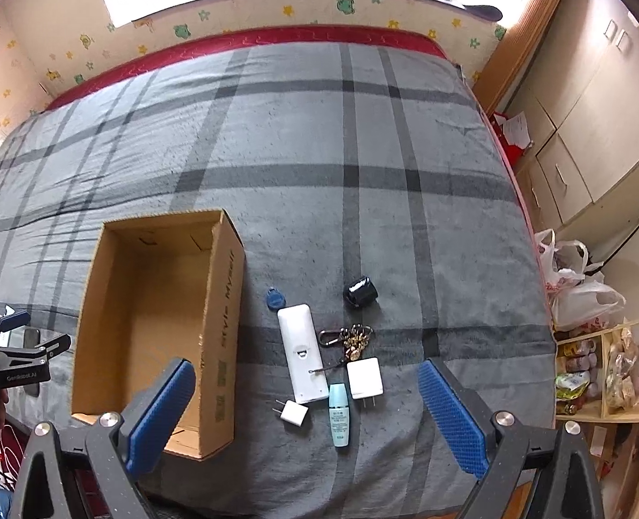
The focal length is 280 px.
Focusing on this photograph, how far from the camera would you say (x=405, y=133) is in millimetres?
543

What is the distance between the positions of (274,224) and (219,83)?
500mm

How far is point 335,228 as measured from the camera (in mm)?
451

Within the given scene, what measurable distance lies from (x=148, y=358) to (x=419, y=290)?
0.440 metres

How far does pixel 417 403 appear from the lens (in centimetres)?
33.6

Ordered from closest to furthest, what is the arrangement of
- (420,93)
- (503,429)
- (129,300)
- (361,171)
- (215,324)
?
1. (503,429)
2. (215,324)
3. (129,300)
4. (361,171)
5. (420,93)

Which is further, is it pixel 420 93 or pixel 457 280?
pixel 420 93

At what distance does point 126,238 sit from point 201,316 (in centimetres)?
18.8

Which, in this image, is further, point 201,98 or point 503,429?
point 201,98

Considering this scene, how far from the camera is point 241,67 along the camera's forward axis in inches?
25.20

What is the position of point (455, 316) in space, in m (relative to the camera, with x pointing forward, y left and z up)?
(0.386, -0.209, -0.085)

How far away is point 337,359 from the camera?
372mm

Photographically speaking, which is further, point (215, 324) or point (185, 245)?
point (185, 245)

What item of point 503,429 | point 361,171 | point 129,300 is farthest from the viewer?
point 361,171

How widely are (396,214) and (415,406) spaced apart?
30.6 cm

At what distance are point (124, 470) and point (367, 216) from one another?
17.91 inches

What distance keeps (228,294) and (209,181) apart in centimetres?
26.0

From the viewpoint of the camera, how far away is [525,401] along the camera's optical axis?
316 millimetres

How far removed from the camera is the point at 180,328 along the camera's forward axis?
1.261 feet

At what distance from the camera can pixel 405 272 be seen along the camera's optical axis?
41.9cm

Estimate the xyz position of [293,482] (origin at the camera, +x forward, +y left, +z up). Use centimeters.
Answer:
(29.2, 3.2, -30.5)

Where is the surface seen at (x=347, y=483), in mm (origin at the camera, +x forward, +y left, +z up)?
(289, -42, -304)

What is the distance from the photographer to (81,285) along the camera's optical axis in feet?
1.360
